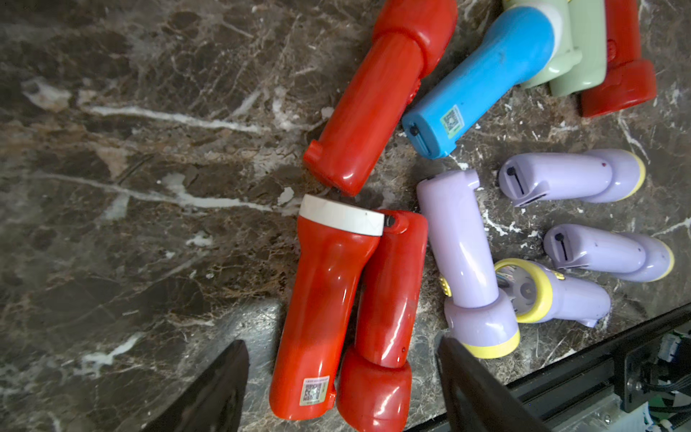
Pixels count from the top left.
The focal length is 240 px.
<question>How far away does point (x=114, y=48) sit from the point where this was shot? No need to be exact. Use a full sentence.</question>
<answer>Measured from the camera, point (x=114, y=48) is 12 centimetres away.</answer>
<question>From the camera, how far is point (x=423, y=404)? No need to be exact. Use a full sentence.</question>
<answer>Point (x=423, y=404) lies at roughly 20 centimetres from the camera.</answer>
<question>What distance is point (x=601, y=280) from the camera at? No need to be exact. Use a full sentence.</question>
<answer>Looking through the camera, point (x=601, y=280) is about 27 centimetres away.</answer>
